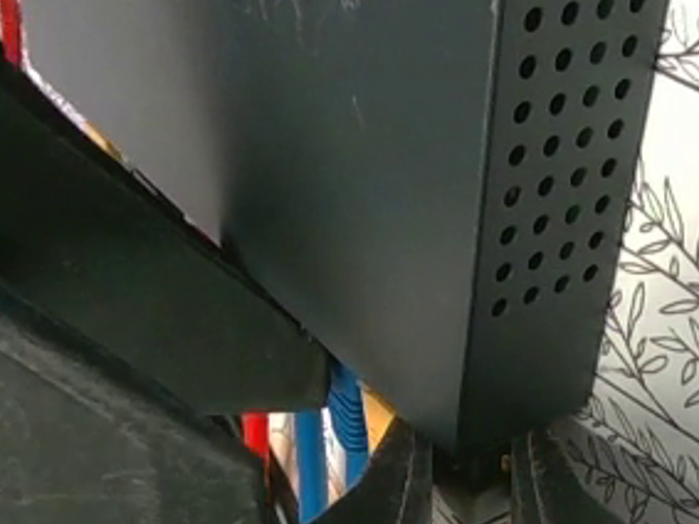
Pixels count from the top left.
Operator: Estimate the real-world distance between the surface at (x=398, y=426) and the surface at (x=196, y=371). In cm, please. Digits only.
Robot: 4.8
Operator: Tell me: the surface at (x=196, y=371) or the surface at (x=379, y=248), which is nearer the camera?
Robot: surface at (x=379, y=248)
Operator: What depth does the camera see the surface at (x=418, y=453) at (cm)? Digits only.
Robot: 12.2
